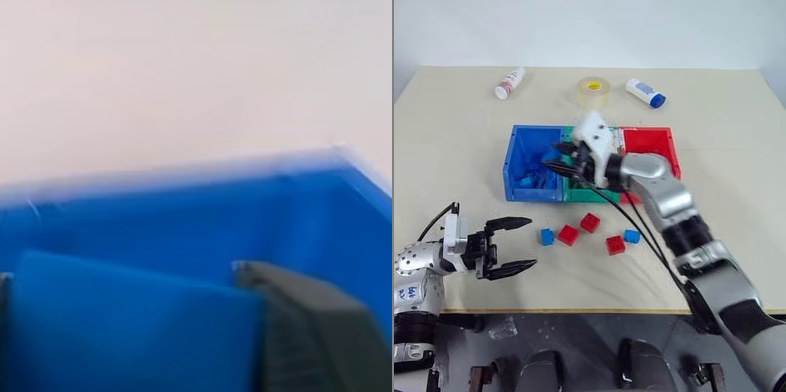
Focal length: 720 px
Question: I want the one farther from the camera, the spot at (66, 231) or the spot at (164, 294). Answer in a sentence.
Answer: Checking the spot at (66, 231) against the spot at (164, 294), the farther from the camera turns out to be the spot at (66, 231).

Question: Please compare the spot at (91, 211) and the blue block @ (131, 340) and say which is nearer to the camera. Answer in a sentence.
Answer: In the comparison between the spot at (91, 211) and the blue block @ (131, 340), the closer to the camera is the blue block @ (131, 340).

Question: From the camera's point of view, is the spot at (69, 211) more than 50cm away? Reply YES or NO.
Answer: NO

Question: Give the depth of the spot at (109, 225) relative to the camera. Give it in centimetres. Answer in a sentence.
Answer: The distance between the camera and the spot at (109, 225) comes out to 23.0cm.

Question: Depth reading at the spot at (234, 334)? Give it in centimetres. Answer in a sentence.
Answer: The spot at (234, 334) sits 9.0cm from the camera.

